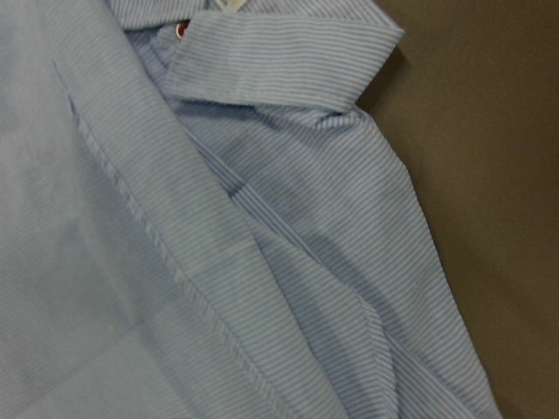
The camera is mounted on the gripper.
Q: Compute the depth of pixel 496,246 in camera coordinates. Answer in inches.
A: 7.5 inches
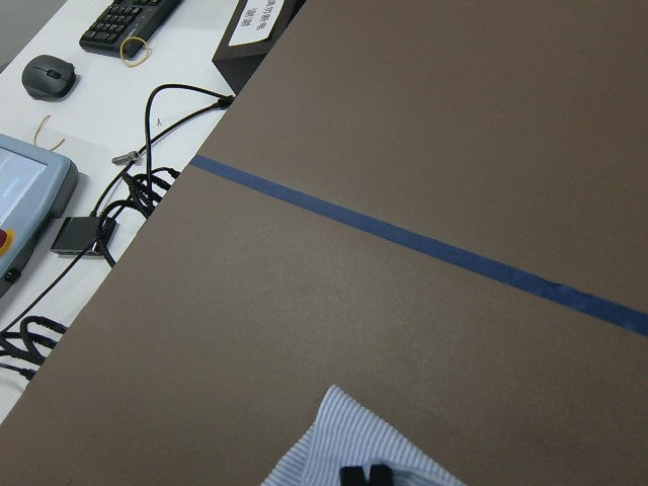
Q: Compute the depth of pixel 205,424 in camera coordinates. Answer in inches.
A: 10.2 inches
